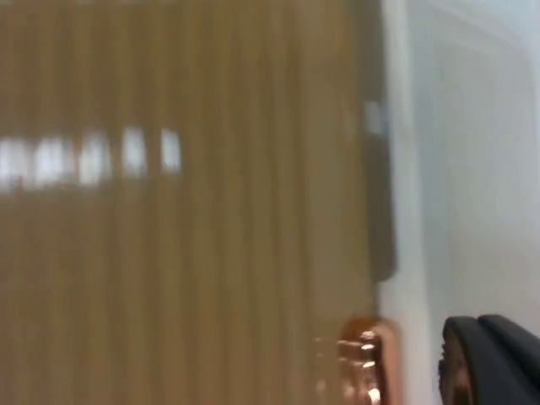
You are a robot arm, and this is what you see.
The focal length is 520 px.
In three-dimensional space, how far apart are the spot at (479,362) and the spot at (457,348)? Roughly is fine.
approx 1 cm

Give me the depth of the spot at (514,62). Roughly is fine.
The camera is 22 cm from the spot at (514,62).

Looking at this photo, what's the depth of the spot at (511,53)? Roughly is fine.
The depth is 22 cm.

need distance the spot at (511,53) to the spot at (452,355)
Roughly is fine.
Looks like 16 cm.

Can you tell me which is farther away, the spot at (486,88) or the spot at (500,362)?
The spot at (486,88) is the more distant one.

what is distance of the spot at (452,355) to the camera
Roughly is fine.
Somewhere near 11 cm.

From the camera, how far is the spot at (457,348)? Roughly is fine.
That's 11 cm.

